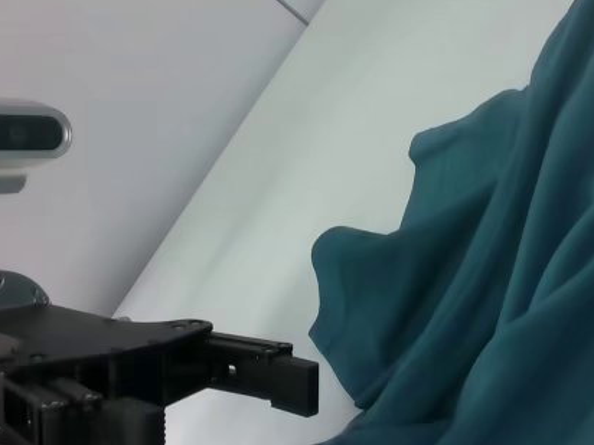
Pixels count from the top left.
the point at 502,154 depth value - 42.0 centimetres
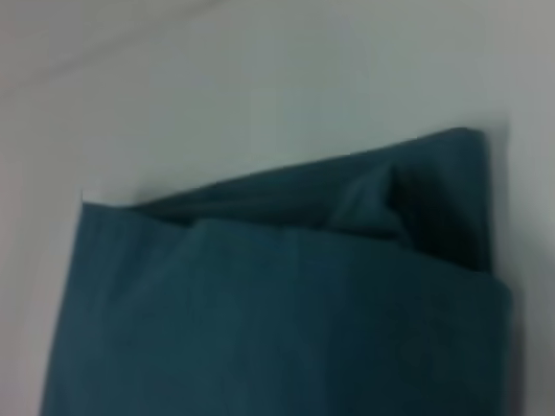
the point at 180,81 depth value - 40.8 centimetres
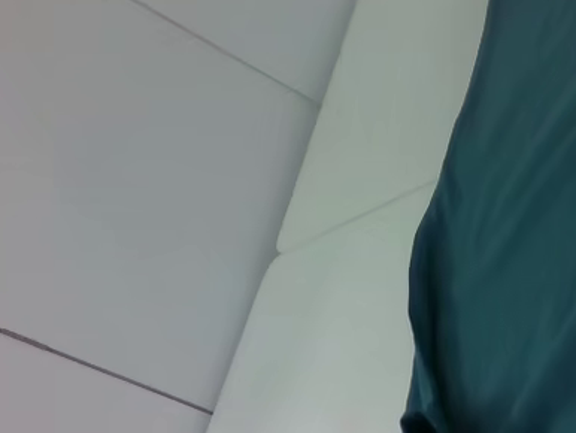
the point at 472,26 depth value - 79.6 centimetres
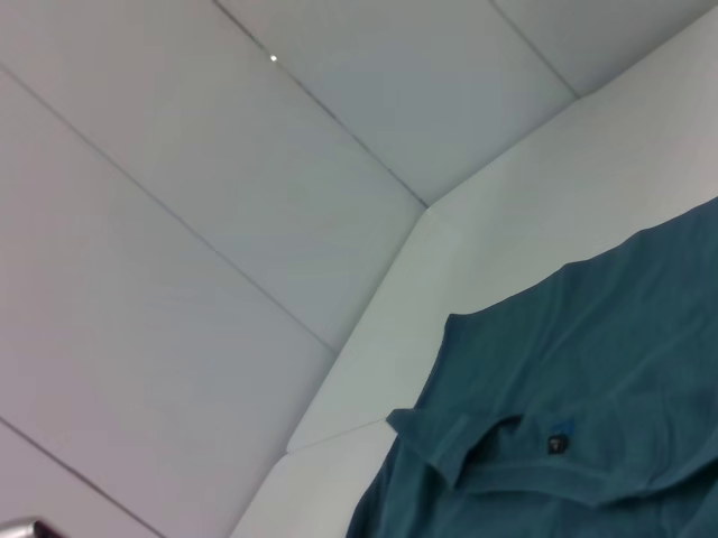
the point at 637,48 depth value - 103.1 centimetres
